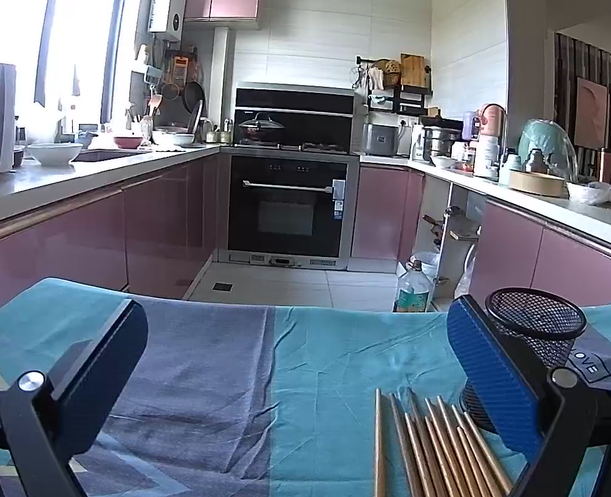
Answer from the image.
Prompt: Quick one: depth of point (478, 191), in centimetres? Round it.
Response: 144

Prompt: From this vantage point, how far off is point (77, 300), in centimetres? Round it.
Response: 37

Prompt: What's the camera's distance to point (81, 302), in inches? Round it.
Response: 15

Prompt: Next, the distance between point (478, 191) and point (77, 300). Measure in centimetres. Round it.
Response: 149

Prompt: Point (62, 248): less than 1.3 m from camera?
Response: yes

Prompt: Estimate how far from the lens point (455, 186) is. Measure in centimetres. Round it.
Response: 174

